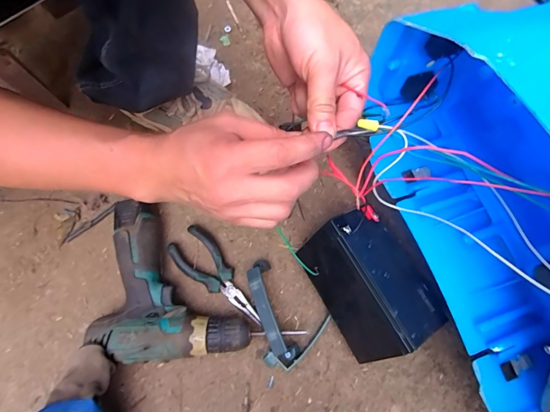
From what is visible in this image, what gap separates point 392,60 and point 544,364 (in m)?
0.302

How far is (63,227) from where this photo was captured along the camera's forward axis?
48.3 cm

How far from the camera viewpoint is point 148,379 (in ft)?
1.383

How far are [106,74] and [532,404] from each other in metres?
0.529

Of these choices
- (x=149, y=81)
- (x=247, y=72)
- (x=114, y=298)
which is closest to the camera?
(x=149, y=81)

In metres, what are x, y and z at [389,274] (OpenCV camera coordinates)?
(0.120, 0.071, 0.351)

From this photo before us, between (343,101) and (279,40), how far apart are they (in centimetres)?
7.4

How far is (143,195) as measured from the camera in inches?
11.15

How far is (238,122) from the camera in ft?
0.869

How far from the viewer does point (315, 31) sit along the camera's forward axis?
0.841ft

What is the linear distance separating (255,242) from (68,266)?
25.8 cm

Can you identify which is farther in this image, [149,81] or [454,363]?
[454,363]

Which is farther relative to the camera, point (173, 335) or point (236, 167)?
point (173, 335)

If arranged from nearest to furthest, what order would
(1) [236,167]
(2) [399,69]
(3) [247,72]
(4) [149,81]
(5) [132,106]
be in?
(1) [236,167]
(2) [399,69]
(4) [149,81]
(5) [132,106]
(3) [247,72]

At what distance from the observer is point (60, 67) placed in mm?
582

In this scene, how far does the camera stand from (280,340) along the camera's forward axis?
39.7 cm

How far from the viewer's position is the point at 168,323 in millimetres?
396

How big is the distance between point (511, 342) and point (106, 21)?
18.54 inches

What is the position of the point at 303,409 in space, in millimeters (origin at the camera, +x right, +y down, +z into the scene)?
(35, 245, 405)

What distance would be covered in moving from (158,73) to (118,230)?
20.4cm

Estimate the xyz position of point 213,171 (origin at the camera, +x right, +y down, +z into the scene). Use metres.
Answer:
(-0.042, -0.024, 0.234)

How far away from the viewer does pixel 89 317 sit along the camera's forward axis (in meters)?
0.445

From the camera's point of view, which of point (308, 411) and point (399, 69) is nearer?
point (399, 69)
